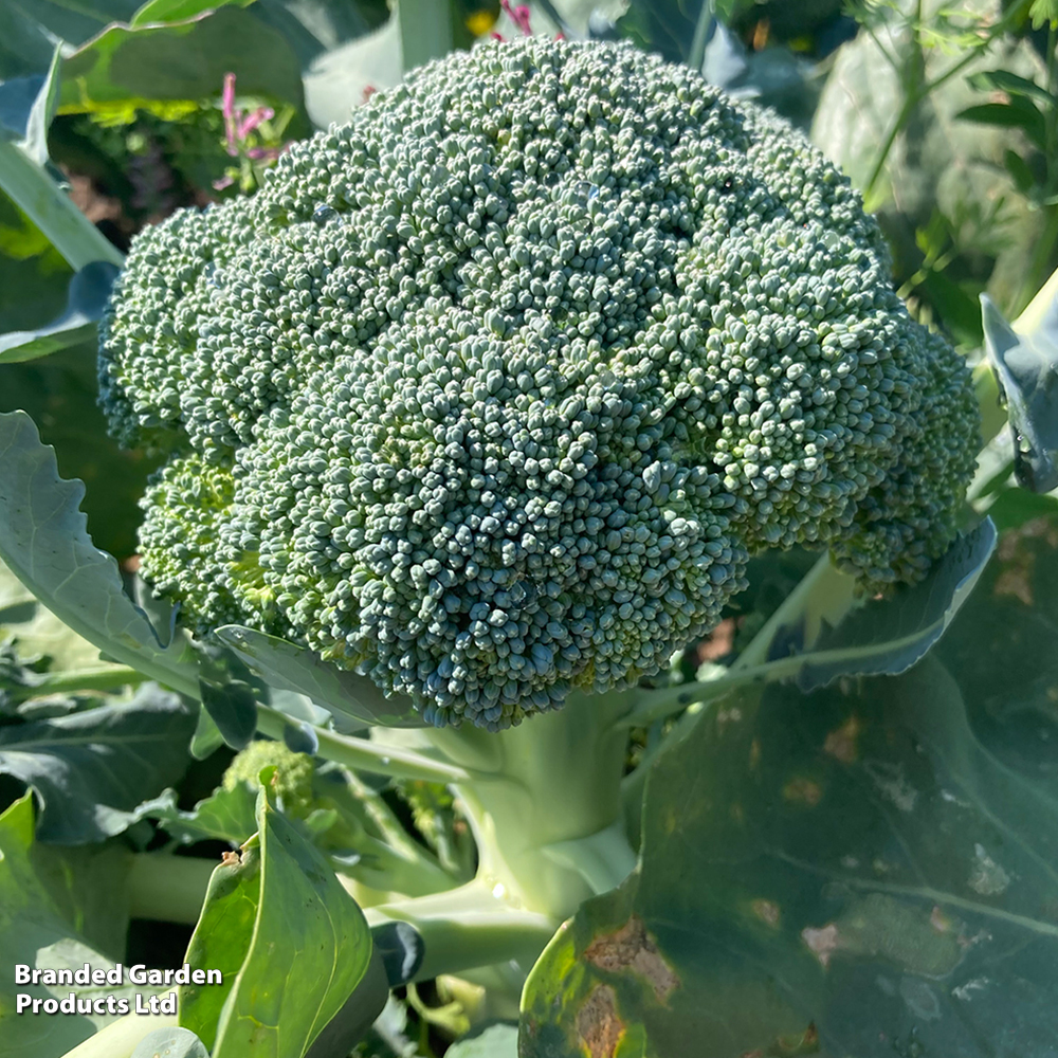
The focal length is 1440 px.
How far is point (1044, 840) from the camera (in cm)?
27.4
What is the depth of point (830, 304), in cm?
25.1
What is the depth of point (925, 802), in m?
0.281
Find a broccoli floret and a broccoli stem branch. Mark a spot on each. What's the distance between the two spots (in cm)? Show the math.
Broccoli floret: at (532, 381), depth: about 24.4 cm
Broccoli stem branch: at (543, 803), depth: about 29.3 cm
Difference across the image: about 8.1 cm
Depth difference = 29.3 - 24.4 = 4.9 cm
Total distance = sqrt(difference across the image^2 + depth difference^2) = sqrt(8.1^2 + 4.9^2) = 9.5 cm
